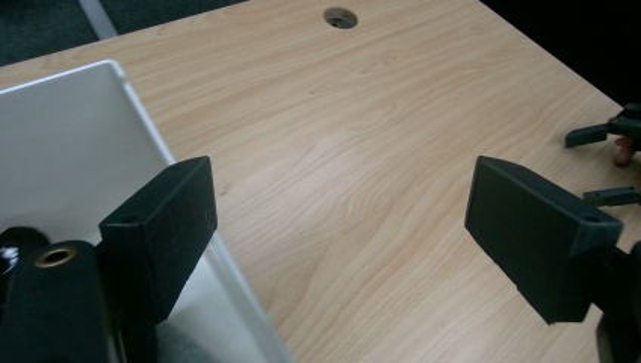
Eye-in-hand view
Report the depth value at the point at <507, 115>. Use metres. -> roughly 0.414 metres
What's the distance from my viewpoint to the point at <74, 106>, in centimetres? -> roughly 17.3 centimetres
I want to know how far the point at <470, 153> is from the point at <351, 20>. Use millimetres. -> roughly 259 millimetres
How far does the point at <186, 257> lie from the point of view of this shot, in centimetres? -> roughly 8.4 centimetres
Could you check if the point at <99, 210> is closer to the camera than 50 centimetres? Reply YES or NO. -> YES
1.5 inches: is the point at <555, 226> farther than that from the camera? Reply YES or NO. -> YES
